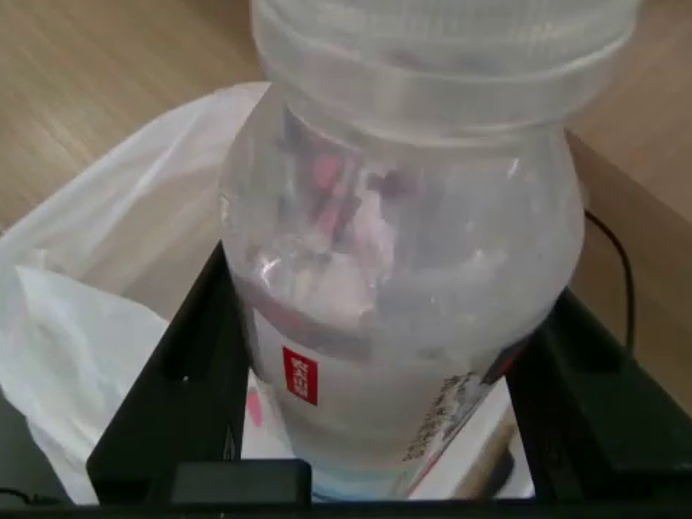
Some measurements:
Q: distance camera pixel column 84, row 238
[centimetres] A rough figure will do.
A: 27 centimetres
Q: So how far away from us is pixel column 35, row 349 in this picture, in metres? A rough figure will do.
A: 0.24 metres
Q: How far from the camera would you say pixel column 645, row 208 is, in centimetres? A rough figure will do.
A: 35 centimetres
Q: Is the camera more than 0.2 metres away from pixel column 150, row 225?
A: yes
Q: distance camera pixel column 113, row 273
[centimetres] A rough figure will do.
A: 27 centimetres
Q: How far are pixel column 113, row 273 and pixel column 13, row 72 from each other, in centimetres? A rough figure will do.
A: 20 centimetres
